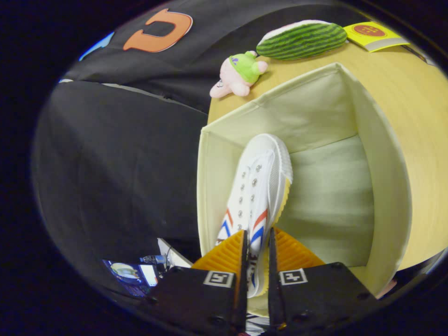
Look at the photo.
**In this photo, does the surface at (x=252, y=238) lie less than 20 cm from the point the shot was taken from?**
Yes.

**In this photo, does the surface at (x=207, y=240) lie less than 30 cm from the point the shot was taken from?**
Yes.

**In this photo, does the surface at (x=253, y=123) lie less than 30 cm from the point the shot was taken from?**
Yes.

**In this photo, does the surface at (x=239, y=243) lie less than 19 cm from the point the shot was taken from?**
Yes.

**In this photo, does the surface at (x=135, y=158) lie less than 200 cm from the point the shot was taken from?**
Yes.

**In this photo, does the surface at (x=339, y=109) lie less than 5.5 cm from the point the shot was taken from?**
No.

**From where this photo was taken, how far away is the surface at (x=216, y=91)?**
49.4 cm.

